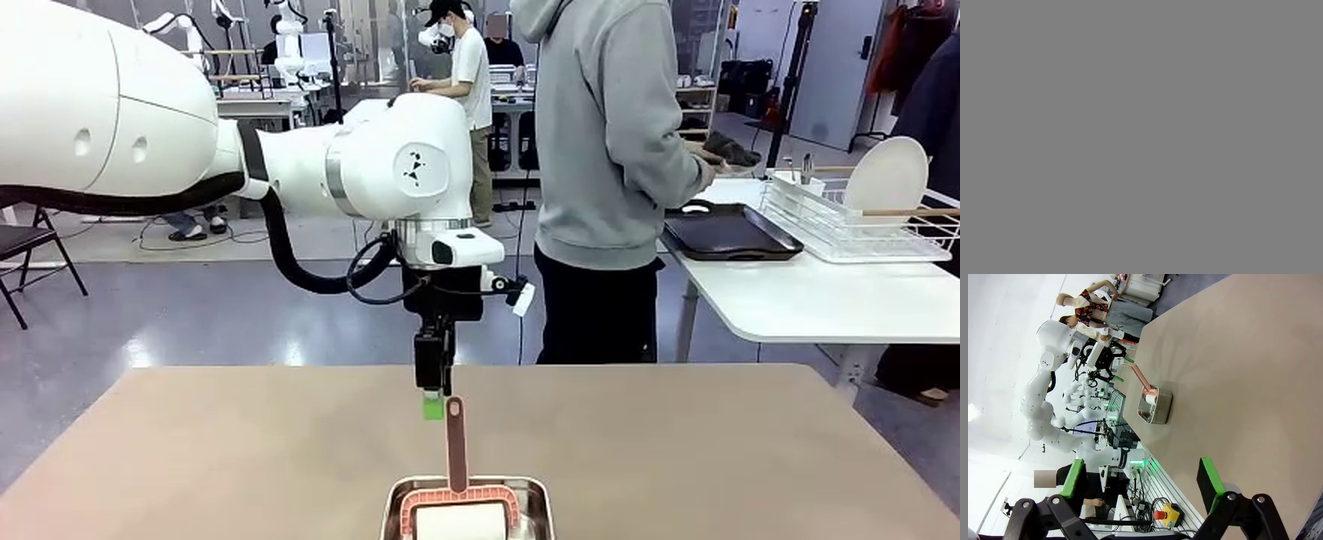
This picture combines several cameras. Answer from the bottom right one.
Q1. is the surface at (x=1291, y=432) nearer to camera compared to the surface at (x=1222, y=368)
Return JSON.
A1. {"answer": true}

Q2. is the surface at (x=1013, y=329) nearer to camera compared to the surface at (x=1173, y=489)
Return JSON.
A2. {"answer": false}

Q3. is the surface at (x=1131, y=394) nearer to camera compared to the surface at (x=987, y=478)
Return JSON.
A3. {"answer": true}

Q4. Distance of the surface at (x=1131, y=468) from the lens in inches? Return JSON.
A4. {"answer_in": 44.2}

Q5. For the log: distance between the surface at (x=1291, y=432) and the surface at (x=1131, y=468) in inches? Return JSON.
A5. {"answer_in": 38.3}

